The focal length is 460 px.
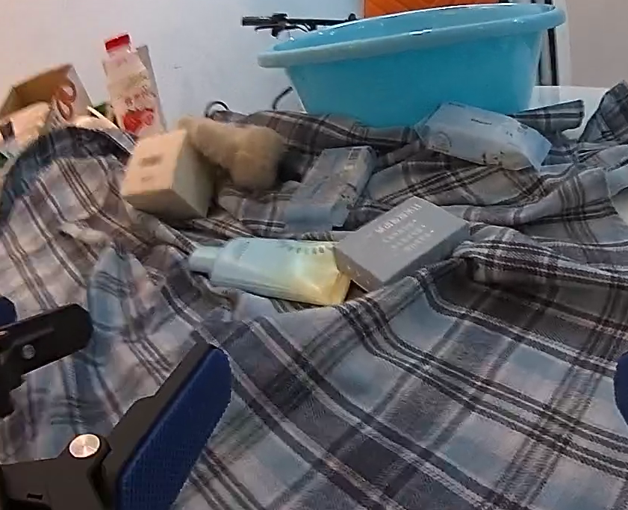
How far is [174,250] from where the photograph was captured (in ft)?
1.077

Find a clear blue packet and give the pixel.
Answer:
(336, 184)

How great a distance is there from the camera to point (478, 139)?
0.951 ft

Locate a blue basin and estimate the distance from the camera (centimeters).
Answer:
(422,69), 31.2 centimeters

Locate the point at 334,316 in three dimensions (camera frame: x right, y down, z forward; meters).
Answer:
(0.009, 0.028, 0.206)

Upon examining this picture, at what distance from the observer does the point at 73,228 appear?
1.283 ft

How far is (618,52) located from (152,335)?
5.447 ft

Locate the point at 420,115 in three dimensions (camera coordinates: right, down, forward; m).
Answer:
(0.081, -0.109, 0.340)

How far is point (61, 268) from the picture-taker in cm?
36.0

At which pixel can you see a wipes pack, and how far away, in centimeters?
[482,136], 28.8 centimeters

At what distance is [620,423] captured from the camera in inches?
5.38

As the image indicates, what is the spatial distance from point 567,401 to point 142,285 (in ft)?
0.921

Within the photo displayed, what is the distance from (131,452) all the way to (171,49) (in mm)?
1506

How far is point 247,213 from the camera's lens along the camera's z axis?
13.92 inches

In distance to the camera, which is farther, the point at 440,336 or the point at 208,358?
the point at 440,336

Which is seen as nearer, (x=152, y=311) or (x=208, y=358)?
(x=208, y=358)

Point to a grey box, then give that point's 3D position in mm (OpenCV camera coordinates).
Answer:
(403, 240), at (48, -8, 245)

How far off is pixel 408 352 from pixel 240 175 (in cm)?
22.1

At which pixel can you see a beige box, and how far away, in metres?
(172, 173), 0.352 metres

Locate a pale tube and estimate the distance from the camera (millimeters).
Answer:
(280, 270), 272 millimeters

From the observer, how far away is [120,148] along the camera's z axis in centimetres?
53.1

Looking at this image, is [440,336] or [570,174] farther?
[570,174]

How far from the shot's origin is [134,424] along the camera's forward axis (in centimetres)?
8.1
